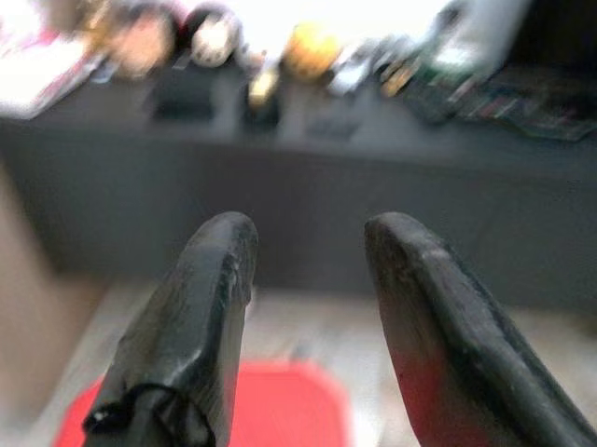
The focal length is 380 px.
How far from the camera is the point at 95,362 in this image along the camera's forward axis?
32.01 inches

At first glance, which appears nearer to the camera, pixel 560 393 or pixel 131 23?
pixel 560 393

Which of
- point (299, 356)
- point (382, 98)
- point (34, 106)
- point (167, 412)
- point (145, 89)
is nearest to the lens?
point (167, 412)

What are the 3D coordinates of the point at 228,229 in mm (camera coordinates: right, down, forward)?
(-14, 2, 79)

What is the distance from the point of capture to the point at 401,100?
72.5 centimetres

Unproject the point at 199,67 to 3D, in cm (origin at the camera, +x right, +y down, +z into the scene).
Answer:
(-17.5, -27.2, 67.6)

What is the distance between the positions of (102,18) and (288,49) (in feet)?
1.129

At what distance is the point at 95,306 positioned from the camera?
90.2 centimetres

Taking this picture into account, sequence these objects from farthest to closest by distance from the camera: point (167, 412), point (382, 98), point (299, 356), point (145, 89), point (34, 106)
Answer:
1. point (299, 356)
2. point (382, 98)
3. point (145, 89)
4. point (34, 106)
5. point (167, 412)

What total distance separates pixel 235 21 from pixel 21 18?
1.202 feet

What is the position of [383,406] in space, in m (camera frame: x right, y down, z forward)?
(0.191, 0.411, 0.812)

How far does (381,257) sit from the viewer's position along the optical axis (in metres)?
0.086

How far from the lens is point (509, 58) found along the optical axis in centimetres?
72.7

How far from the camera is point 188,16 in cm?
73.6

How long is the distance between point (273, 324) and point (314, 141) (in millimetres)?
547

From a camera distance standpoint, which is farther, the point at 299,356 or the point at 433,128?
the point at 299,356

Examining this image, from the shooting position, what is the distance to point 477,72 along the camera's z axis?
2.674 ft

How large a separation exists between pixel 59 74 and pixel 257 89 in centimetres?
29.2

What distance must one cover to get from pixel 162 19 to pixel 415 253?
2.440ft

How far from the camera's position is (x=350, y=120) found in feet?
2.007

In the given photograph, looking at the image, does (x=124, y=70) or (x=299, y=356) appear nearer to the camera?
(x=124, y=70)

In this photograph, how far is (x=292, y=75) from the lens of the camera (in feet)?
2.486

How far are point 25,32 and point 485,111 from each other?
29.84 inches
